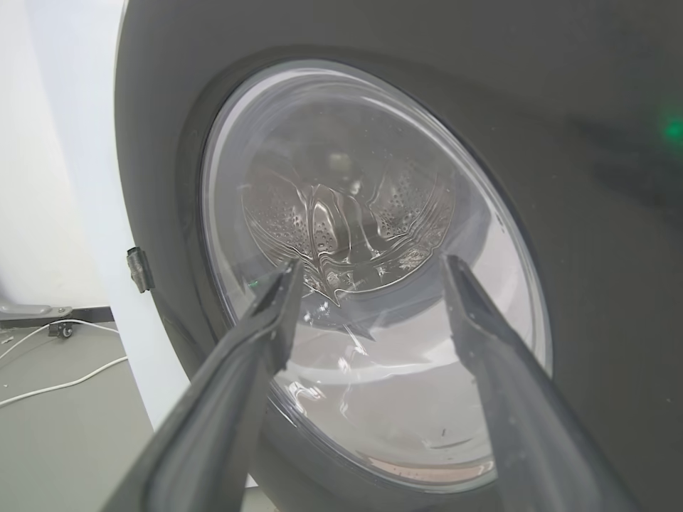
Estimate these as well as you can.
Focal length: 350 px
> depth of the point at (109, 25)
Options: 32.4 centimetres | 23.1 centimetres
32.4 centimetres
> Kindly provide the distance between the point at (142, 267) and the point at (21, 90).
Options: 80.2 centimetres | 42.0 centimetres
80.2 centimetres
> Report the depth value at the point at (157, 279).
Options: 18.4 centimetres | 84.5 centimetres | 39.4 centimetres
39.4 centimetres
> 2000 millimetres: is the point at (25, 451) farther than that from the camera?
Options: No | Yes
No
